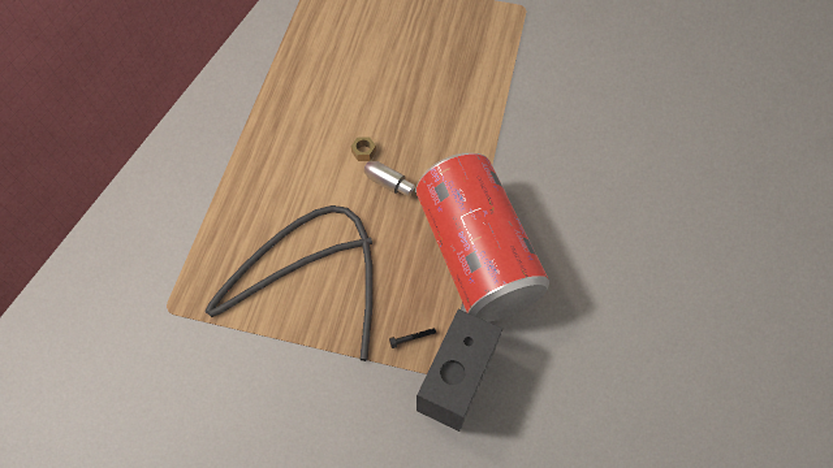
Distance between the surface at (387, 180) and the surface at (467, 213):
0.100 metres
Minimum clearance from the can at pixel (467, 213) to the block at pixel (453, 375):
0.006 metres
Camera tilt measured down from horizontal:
63°
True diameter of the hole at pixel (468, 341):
0.007 metres
